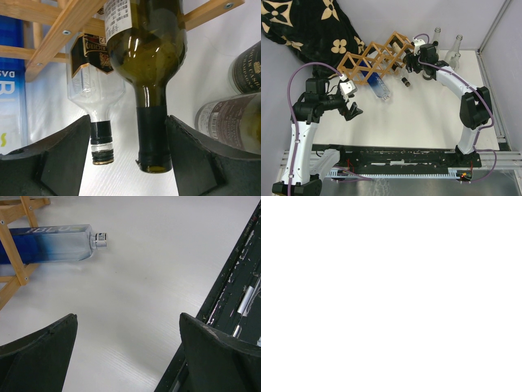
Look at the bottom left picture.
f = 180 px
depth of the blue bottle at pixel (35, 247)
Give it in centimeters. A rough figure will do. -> 34 cm
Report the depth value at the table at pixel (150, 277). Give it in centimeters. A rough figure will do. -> 42 cm
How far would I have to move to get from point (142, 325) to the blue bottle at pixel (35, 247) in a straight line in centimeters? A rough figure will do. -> 27 cm
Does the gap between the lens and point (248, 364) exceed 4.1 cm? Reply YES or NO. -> YES
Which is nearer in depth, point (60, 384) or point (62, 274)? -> point (60, 384)
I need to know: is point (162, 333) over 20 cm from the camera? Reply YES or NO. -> YES
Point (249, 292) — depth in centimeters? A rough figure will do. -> 40 cm
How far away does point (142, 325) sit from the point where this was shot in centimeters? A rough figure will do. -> 40 cm
